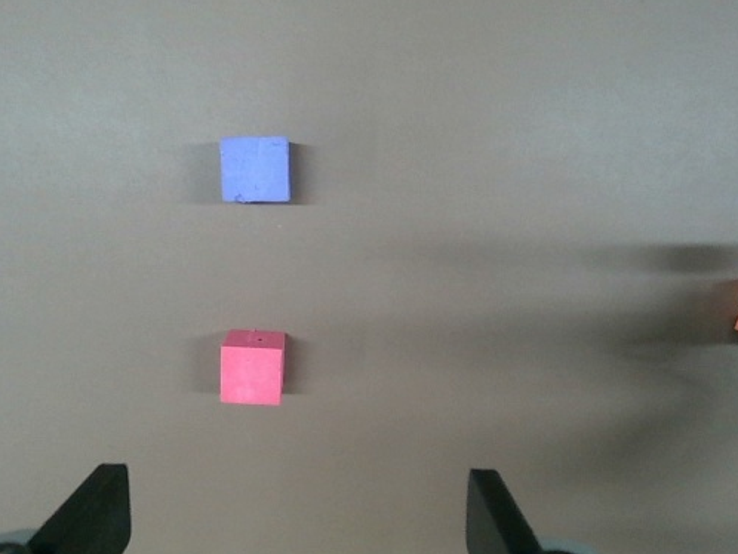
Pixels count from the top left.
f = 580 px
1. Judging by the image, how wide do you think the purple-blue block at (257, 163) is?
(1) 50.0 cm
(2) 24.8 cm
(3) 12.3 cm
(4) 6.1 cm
4
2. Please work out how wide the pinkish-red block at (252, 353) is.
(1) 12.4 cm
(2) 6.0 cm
2
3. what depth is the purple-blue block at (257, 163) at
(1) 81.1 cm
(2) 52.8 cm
2
